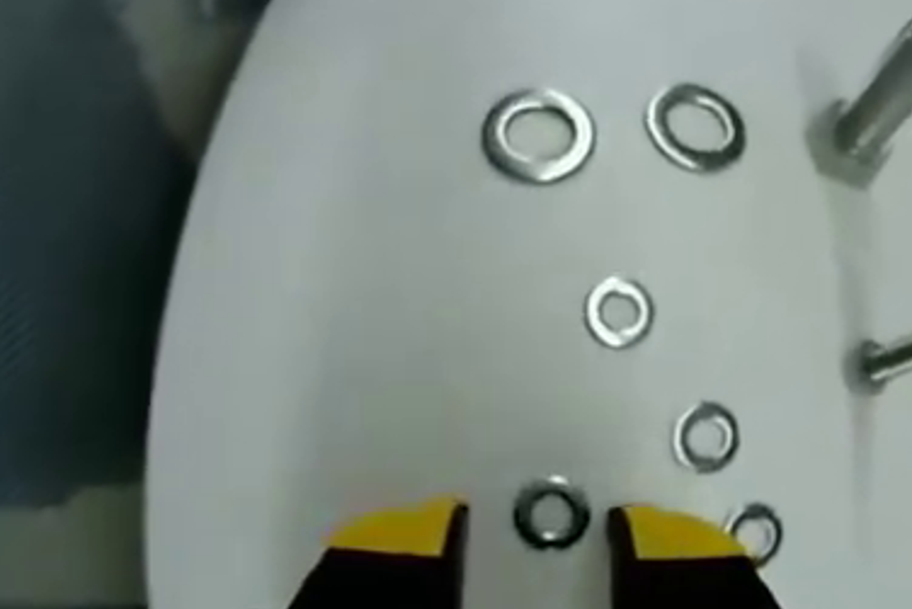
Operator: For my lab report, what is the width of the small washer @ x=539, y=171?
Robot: 3.5 cm
